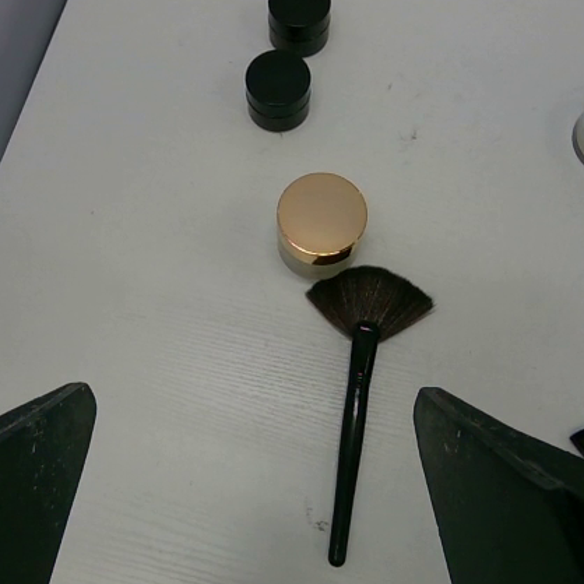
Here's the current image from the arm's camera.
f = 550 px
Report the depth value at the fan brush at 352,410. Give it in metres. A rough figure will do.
0.34 metres
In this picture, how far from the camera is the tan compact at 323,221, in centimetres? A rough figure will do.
33 centimetres
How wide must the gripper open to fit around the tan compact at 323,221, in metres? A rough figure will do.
0.05 metres
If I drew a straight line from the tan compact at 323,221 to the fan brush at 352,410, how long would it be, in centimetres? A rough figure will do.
12 centimetres
